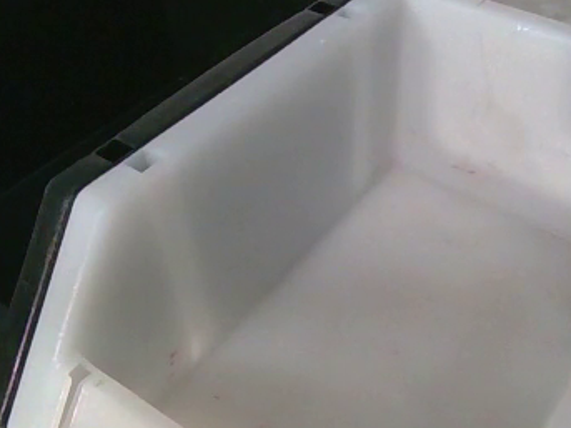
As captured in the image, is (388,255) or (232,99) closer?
(232,99)

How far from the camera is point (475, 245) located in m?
0.240

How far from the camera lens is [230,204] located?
0.612ft

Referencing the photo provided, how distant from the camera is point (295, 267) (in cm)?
23.5

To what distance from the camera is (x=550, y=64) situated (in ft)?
0.660

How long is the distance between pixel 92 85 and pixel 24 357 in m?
0.153

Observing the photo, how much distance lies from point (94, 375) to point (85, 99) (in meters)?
0.160

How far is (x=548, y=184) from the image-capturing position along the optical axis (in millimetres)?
230

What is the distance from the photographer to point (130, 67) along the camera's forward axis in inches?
11.75

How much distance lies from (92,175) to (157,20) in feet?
0.523

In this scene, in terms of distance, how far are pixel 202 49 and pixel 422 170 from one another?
0.114m

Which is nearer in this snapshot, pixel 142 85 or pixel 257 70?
pixel 257 70

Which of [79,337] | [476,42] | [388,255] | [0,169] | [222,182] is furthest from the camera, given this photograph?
[0,169]

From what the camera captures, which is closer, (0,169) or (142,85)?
(0,169)

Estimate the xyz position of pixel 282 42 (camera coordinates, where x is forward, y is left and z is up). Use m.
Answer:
(0.201, 0.001, 0.052)

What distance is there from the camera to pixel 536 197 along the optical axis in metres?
0.238

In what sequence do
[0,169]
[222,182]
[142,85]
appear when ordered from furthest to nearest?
[142,85]
[0,169]
[222,182]

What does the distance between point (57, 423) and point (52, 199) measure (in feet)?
0.173

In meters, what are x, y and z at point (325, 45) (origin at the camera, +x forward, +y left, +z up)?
(0.198, -0.012, 0.051)

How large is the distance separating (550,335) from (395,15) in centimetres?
11.9

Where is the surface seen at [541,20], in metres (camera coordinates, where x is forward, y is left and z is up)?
(0.202, -0.081, 0.061)

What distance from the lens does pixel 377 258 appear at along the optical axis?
23.9 cm

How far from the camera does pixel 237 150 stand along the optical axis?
0.178 metres
